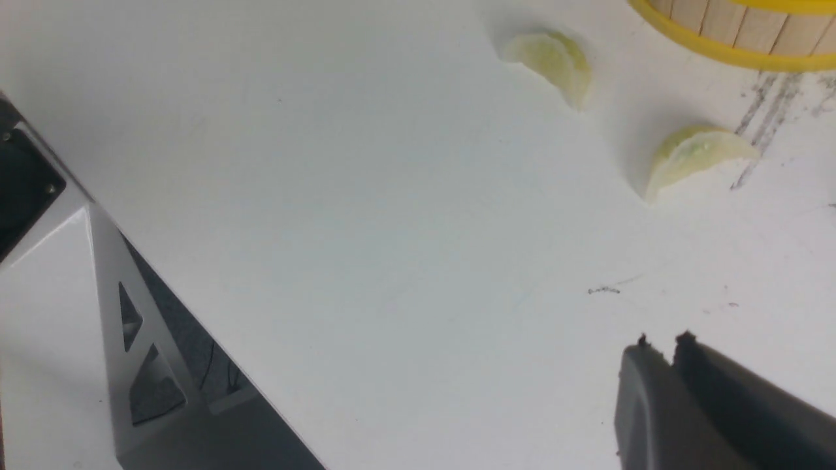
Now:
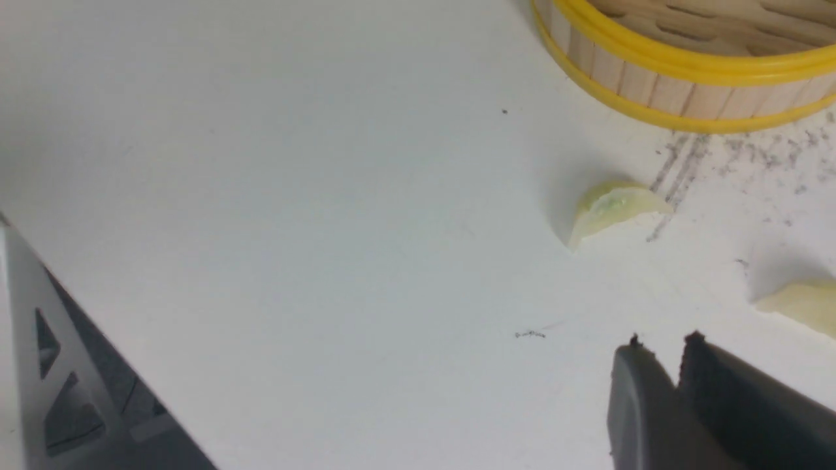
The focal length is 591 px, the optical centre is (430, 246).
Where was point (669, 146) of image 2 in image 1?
[755, 88]
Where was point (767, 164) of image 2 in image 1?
out of view
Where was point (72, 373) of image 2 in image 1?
[152, 346]
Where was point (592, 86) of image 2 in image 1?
[669, 29]
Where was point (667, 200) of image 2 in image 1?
[753, 144]
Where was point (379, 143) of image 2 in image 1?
[444, 103]
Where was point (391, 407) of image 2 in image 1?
[465, 367]
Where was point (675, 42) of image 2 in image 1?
out of view
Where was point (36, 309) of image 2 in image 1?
[119, 283]
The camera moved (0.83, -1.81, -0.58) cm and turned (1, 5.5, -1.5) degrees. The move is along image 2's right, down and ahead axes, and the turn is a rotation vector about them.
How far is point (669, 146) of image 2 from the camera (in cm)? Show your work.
In image 1: (755, 88)
Lens distortion: small
Corrected for the turn = (755, 88) rotated by (-1, -5.5, 1.5) degrees = (687, 113)
Shift in y = 113 − 146 = -33 px
Pixels from centre = 113 − 246 = -133 px
Depth = (focal length × move down − pixels from centre × move ahead) / shift = (591 × (-1.81) − (-133) × (-0.58)) / (-33) = (-1069.71 − 77.14) / (-33) = -1146.85 / (-33) = 34.8 cm
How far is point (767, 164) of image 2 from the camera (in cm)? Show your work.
In image 1: out of view, so can't triangulate
Depth ≈ 33.8 cm
